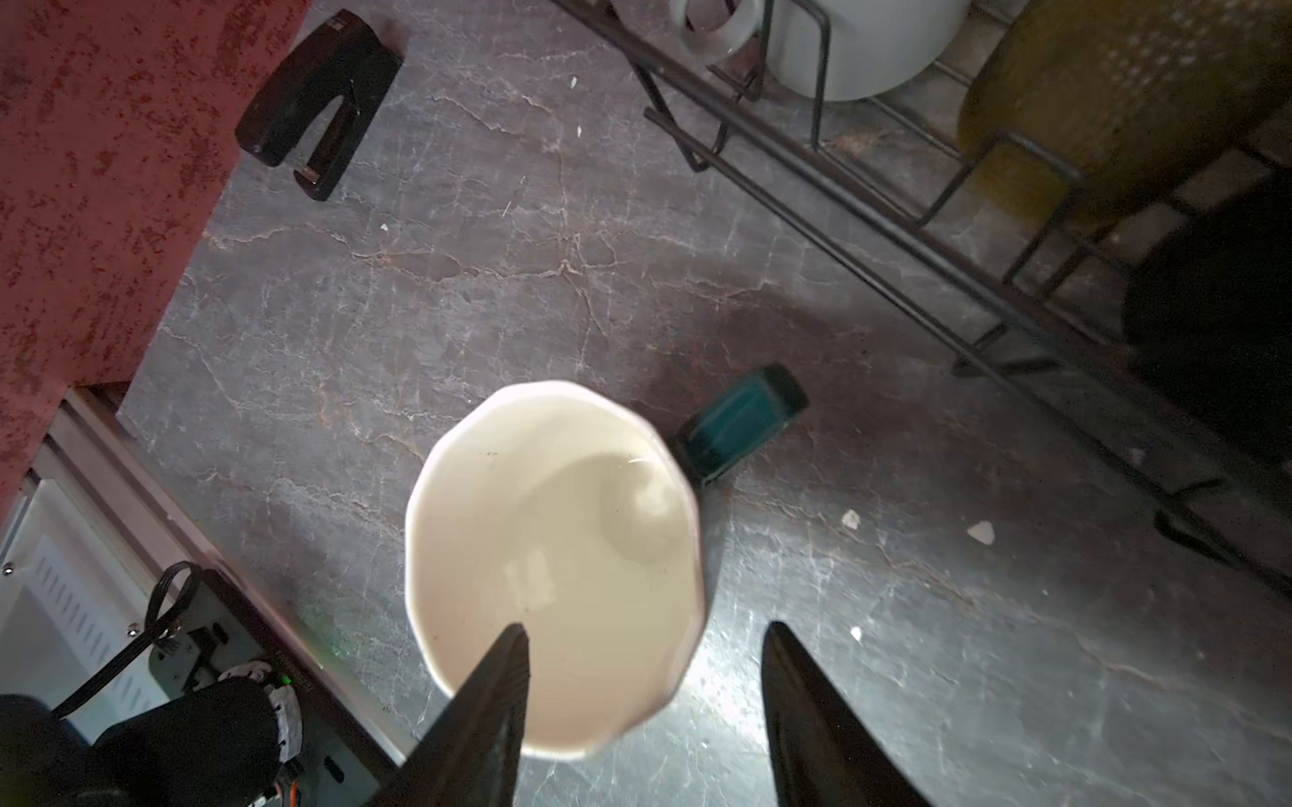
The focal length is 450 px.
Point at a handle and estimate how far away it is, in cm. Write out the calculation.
Pixel: (764, 401)
Edges: (718, 399), (757, 449)
Apparent span = √((757 - 718)² + (449 - 399)²) = 63 px
Real span ≈ 1.5 cm
Distance from the camera = focal length · real span / apparent span = 450 · 1.5 / 63 = 10.7 cm
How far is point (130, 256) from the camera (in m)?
0.357
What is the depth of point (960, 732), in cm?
17.7
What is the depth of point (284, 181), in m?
0.318
